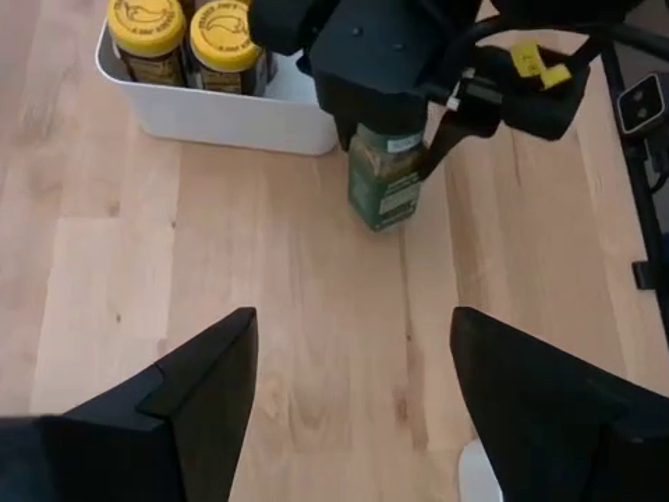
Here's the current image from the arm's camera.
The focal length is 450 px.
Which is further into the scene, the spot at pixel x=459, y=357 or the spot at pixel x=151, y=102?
the spot at pixel x=151, y=102
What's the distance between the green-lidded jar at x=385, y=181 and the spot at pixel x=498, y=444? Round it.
roughly 0.24 metres
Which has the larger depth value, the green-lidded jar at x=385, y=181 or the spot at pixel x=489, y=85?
the green-lidded jar at x=385, y=181
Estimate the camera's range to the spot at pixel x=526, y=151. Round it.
roughly 0.44 metres
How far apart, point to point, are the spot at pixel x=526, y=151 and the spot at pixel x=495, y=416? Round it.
roughly 0.40 metres
